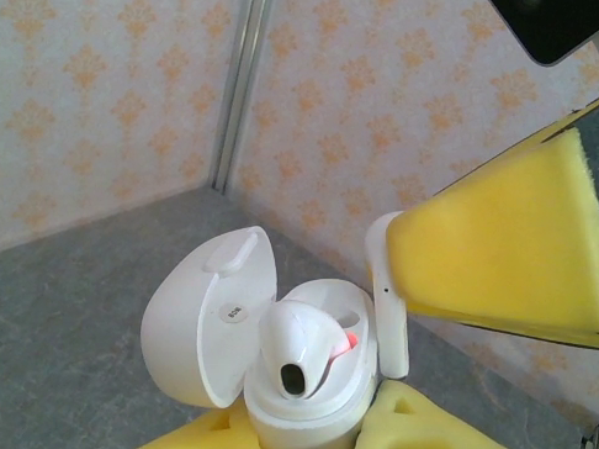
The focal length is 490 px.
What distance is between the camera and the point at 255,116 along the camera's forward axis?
2.798ft

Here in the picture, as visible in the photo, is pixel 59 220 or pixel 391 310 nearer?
pixel 391 310

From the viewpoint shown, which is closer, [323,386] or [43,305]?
[323,386]

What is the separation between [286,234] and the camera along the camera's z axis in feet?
2.90

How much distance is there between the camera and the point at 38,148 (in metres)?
0.61

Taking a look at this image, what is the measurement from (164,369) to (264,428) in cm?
2.1

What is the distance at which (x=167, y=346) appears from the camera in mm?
81

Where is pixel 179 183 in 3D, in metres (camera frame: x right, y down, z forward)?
(-0.211, -0.072, 0.855)

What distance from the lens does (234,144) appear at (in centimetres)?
87.7

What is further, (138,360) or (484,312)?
(138,360)

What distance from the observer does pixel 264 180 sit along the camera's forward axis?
2.908ft

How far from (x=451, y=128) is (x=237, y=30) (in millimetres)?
376

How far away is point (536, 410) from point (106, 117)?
2.306 feet

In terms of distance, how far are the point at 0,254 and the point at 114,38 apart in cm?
30.8

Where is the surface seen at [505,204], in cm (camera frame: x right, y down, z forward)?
(3.5, -0.3, 8.2)

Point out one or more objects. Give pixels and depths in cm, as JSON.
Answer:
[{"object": "open charging case", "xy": [303, 416], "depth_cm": 7.3}, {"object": "white earbud", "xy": [390, 311], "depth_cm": 9.2}]

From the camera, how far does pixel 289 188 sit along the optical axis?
0.86 m

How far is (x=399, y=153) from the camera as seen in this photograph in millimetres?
722
